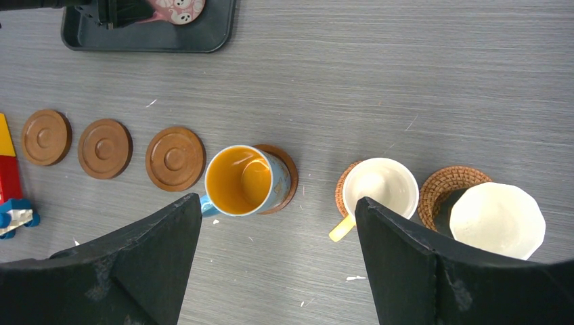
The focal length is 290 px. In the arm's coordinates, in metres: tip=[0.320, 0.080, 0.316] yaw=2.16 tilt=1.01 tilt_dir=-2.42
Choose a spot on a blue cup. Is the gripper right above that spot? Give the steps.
Blue cup: pixel (247, 179)
Spot straight below the gripper: (322, 201)
Gap right in the image ≈ -0.112 m
Gap up in the image ≈ 0.034 m
Image right, in the arm's axes = (cos(yaw), sin(yaw)) = (cos(2.16), sin(2.16)) = (-0.556, 0.831)
Image up, in the arm's axes = (-sin(yaw), cos(yaw)) = (-0.831, -0.556)
Move = gap right × image right + gap up × image up = -0.112 × (-0.556, 0.831) + 0.034 × (-0.831, -0.556) = (0.034, -0.112) m
New position = tip + move = (0.320, 0.080) + (0.034, -0.112) = (0.354, -0.032) m
Distance to move = √(0.034² + (-0.112)²) = 0.117 m
Lined up (within 0.02 m)? 0.117 ≥ 0.02, so no
